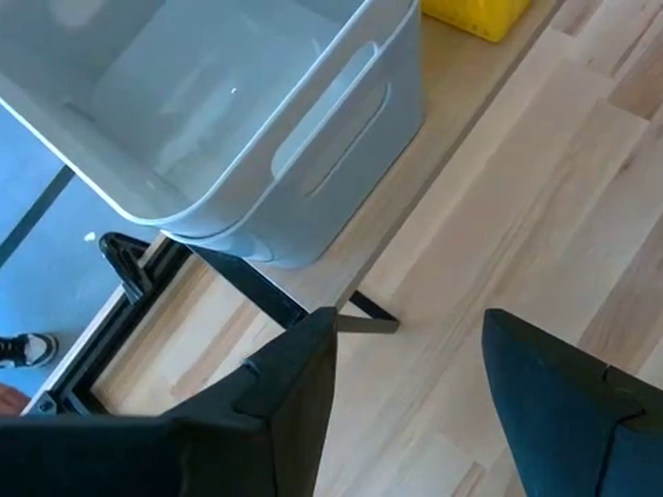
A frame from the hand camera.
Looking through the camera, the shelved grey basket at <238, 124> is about 270 mm away.
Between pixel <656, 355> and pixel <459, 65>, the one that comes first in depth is pixel <459, 65>.
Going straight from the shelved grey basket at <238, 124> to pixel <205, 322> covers 211 mm.
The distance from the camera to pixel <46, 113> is 209 mm.
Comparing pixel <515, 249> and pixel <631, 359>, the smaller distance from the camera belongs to pixel <631, 359>.
